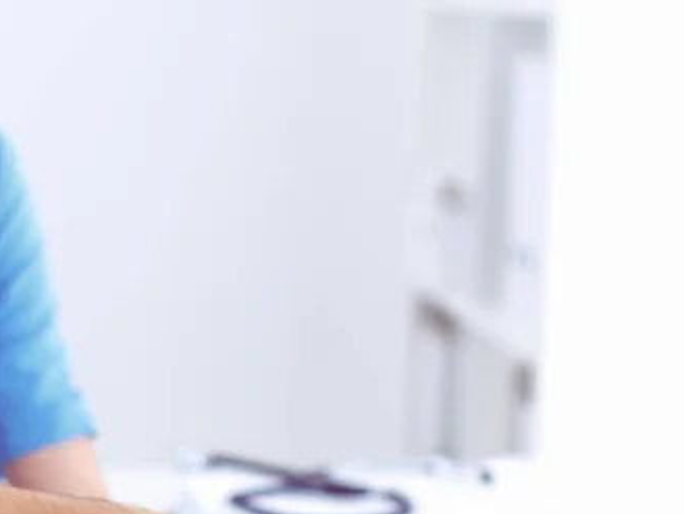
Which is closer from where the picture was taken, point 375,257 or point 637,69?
point 637,69

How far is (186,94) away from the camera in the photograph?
3.23 metres

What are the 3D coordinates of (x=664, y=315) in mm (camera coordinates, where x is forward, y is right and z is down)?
(1618, 324, 59)

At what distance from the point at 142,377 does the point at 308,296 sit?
38 centimetres

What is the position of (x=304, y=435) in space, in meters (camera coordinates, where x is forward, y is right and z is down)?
(3.38, -0.08, 0.38)

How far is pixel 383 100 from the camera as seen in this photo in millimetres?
3195

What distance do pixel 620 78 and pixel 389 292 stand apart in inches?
62.5

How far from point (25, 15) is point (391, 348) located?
984 mm

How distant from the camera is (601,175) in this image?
1713 millimetres

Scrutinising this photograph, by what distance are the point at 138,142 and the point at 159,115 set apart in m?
0.07

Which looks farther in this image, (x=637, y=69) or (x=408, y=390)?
(x=408, y=390)

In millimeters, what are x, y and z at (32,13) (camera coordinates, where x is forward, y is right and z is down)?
(3154, -612, -481)

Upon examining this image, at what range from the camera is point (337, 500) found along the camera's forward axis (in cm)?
139

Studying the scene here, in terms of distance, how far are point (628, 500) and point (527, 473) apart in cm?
14

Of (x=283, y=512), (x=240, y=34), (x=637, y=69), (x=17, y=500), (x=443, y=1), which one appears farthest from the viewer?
(x=240, y=34)

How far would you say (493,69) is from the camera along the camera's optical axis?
2429mm

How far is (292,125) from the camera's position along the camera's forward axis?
3.28 m

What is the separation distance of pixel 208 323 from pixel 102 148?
422 mm

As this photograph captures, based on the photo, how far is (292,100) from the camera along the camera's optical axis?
3269 mm

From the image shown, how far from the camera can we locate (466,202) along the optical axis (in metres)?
2.66

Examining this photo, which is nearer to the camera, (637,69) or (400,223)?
(637,69)

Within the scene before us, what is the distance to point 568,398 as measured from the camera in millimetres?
1819

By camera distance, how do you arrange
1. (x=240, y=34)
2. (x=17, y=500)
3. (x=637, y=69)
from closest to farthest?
(x=17, y=500), (x=637, y=69), (x=240, y=34)
